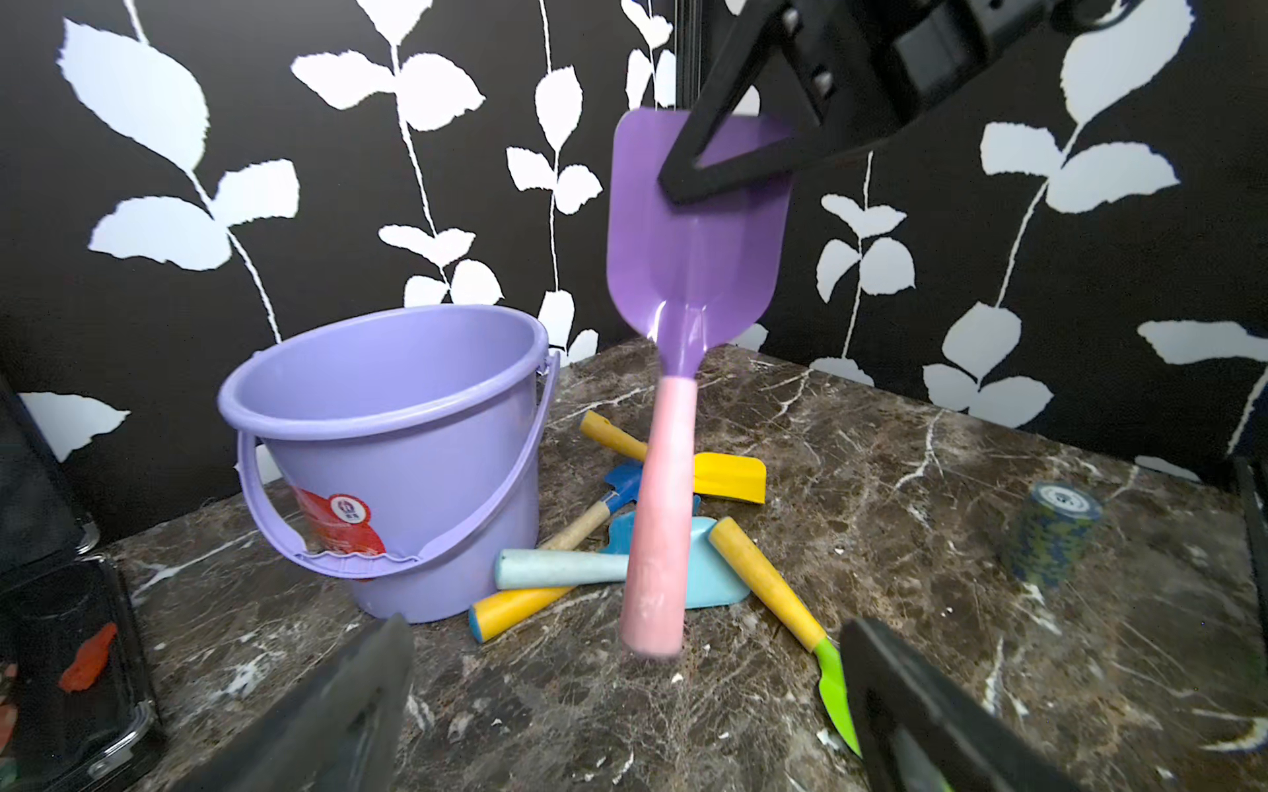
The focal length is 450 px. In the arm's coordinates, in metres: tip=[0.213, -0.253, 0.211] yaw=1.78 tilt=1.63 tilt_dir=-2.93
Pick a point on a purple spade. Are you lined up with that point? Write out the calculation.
Purple spade: pixel (693, 260)
Where the gripper would land if lowered straight down: below the image
Error right in the image ≈ 0.031 m
Error up in the image ≈ 0.122 m
Image right, in the arm's axes = (cos(yaw), sin(yaw)) = (cos(1.78), sin(1.78)) = (-0.208, 0.978)
Image up, in the arm's axes = (-sin(yaw), cos(yaw)) = (-0.978, -0.208)
Move = error right × image right + error up × image up = 0.031 × (-0.208, 0.978) + 0.122 × (-0.978, -0.208) = (-0.126, 0.005) m
New position = tip + move = (0.213, -0.253) + (-0.126, 0.005) = (0.087, -0.248) m
Length of the move = √((-0.126)² + 0.005²) = 0.126 m
Lined up (within 0.02 m)? 0.126 ≥ 0.02, so no
